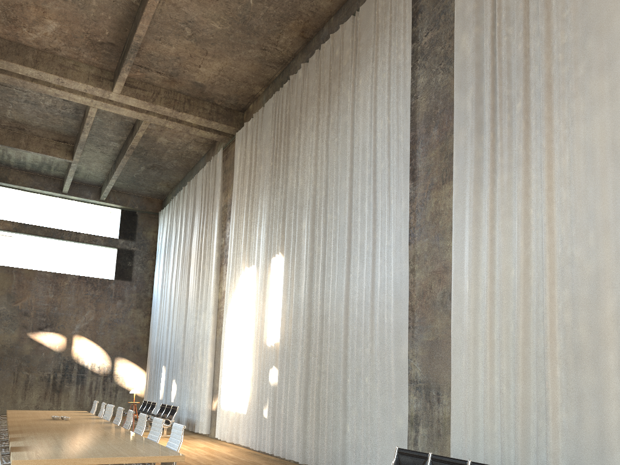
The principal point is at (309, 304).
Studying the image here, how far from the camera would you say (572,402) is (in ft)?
17.9

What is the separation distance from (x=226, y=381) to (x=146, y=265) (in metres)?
11.2

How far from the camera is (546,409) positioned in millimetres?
5652

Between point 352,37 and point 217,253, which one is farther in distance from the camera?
point 217,253

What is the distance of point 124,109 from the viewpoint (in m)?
14.6

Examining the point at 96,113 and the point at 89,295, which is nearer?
the point at 96,113

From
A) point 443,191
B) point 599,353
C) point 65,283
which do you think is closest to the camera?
point 599,353

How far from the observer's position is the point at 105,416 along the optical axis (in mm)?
10328

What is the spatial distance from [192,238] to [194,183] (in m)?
2.15

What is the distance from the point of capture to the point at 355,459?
8.57 m

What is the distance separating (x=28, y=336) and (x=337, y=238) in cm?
1582

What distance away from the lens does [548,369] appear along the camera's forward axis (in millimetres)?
5676

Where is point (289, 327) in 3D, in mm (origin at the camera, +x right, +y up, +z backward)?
(-436, -489, -11106)

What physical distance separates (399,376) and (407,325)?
77 centimetres

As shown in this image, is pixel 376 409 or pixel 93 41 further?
pixel 93 41

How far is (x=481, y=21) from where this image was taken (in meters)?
7.26

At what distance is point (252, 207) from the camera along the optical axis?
13.7 metres

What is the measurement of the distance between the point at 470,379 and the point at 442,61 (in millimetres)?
4845

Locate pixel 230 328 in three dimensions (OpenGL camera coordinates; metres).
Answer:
(-2.09, -0.63, -13.96)

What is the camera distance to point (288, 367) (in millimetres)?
10977

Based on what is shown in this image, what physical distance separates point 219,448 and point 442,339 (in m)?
7.14

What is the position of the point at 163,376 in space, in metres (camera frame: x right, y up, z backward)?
(-5.30, -2.60, -19.29)

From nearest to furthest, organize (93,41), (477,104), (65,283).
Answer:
(477,104) → (93,41) → (65,283)
